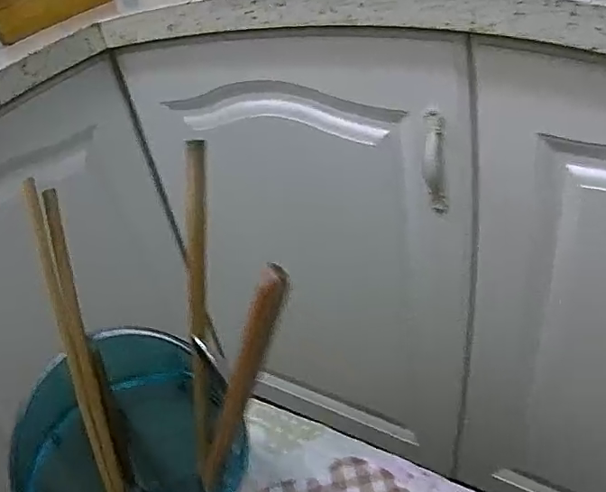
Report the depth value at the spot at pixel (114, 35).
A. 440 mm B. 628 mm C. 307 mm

B. 628 mm

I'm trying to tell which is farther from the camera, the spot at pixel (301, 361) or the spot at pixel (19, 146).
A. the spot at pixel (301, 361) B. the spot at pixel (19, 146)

A. the spot at pixel (301, 361)

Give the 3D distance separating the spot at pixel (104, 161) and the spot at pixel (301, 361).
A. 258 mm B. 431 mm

B. 431 mm

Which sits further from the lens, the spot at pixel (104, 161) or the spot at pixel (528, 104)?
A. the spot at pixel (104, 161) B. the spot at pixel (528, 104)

A. the spot at pixel (104, 161)

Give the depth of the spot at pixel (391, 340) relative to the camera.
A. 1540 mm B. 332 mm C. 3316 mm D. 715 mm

D. 715 mm

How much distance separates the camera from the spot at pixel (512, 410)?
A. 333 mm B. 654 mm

B. 654 mm

